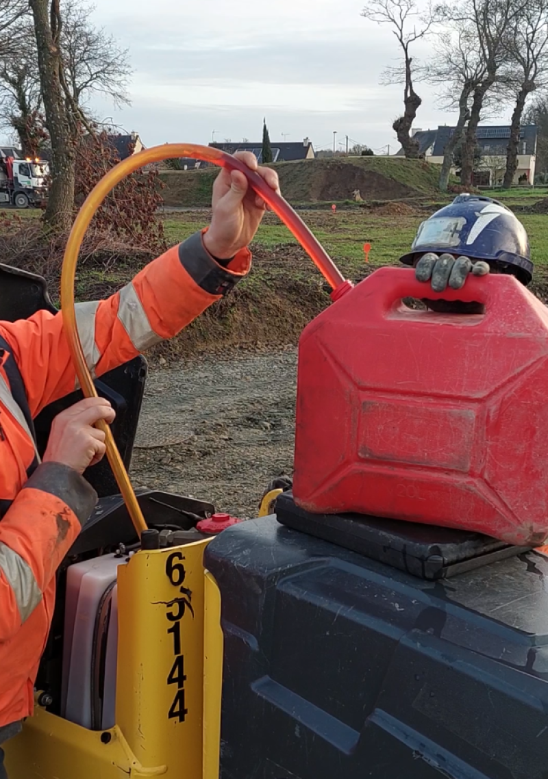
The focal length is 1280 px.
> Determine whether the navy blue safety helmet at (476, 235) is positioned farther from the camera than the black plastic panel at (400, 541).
yes
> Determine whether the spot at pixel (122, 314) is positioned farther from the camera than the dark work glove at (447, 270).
yes
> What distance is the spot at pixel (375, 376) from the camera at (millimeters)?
approx. 2138mm
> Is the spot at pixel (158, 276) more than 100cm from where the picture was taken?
yes
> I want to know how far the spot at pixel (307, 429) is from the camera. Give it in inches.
approx. 88.2in
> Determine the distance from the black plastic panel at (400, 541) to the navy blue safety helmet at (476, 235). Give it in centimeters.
approx. 73.0cm
